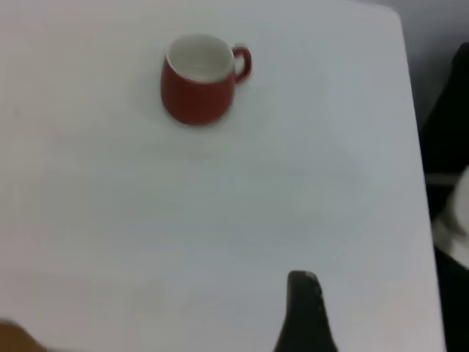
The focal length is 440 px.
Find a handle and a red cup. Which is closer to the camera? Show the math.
Handle: at (239, 51), depth ~ 60.1 cm
Red cup: at (187, 78), depth ~ 50.5 cm
Depths: 50.5 < 60.1
Closer: red cup
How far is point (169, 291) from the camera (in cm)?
46.7
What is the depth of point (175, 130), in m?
0.568
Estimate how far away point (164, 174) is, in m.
0.534
